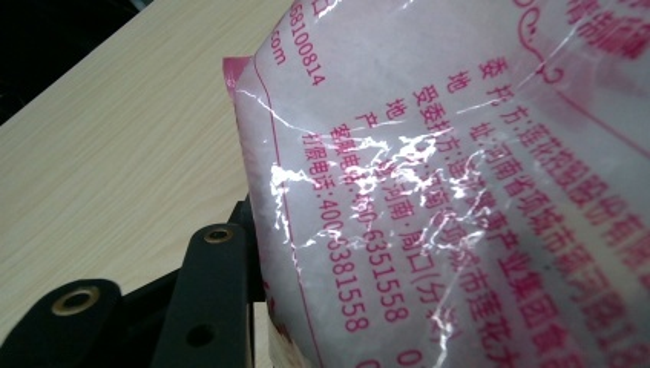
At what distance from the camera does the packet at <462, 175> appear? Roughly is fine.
0.08 meters
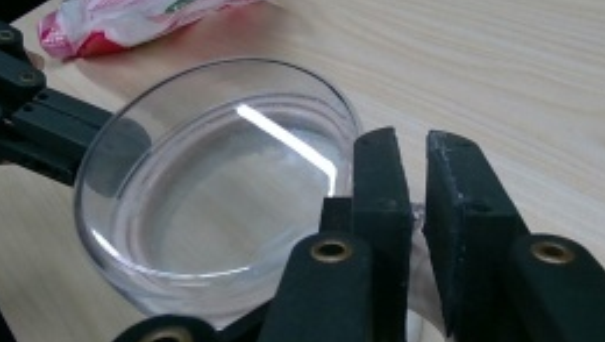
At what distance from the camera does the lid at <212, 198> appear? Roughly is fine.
0.15 meters
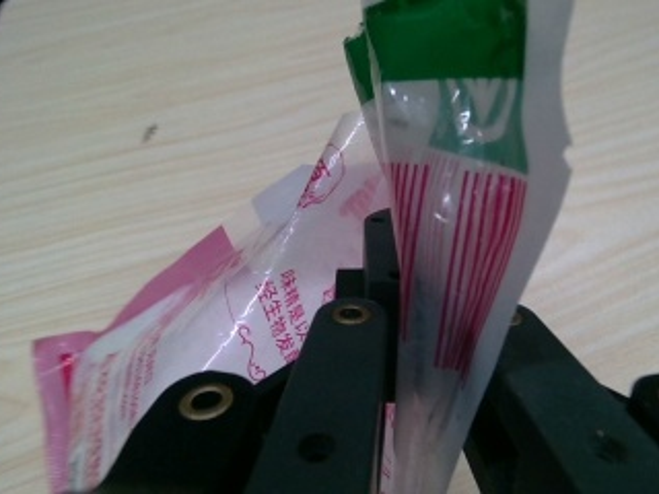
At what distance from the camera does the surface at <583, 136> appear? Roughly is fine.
0.23 meters
